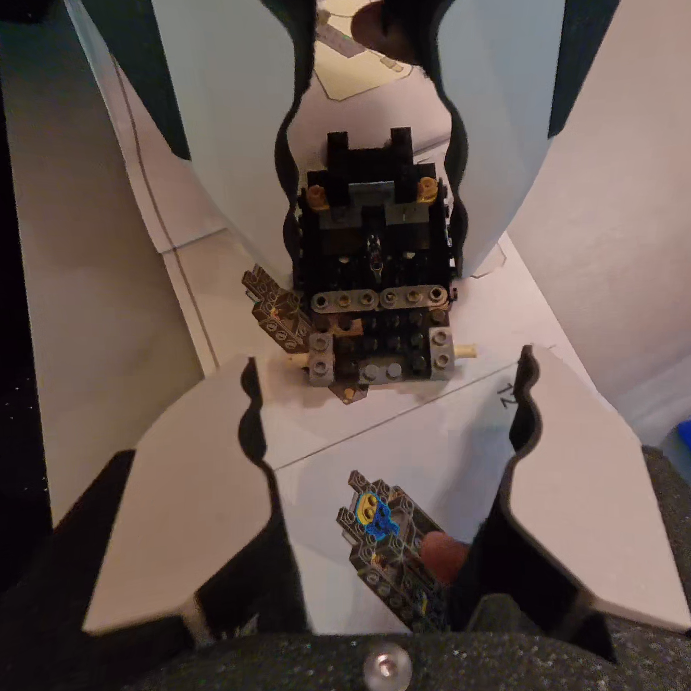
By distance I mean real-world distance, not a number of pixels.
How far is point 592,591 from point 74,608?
75 millimetres

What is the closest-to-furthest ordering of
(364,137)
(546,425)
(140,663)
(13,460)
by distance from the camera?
(140,663), (546,425), (364,137), (13,460)

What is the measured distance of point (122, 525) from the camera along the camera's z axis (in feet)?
0.243

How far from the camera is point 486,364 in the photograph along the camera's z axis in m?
0.148

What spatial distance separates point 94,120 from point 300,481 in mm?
180

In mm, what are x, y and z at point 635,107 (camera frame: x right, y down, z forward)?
(122, -99, 171)

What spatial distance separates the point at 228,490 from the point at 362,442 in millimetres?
73

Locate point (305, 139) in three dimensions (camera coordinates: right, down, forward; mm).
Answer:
(-15, -84, 185)

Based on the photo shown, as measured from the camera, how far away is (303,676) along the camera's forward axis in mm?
47

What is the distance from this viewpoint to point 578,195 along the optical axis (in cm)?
16.3

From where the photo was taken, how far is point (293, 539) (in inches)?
5.52

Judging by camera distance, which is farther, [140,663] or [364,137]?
[364,137]

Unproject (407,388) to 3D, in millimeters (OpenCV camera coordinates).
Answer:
(24, 16, 149)

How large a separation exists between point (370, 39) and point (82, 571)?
0.500 feet

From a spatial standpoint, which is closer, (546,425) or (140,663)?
(140,663)

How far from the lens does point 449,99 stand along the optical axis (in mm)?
100

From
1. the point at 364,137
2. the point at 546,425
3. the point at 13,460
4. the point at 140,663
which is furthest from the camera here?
the point at 13,460

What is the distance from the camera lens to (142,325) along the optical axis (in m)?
0.173

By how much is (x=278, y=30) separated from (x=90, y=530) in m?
0.100

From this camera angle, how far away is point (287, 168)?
0.123 metres

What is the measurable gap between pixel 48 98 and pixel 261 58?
16.8cm

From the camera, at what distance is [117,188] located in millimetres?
193
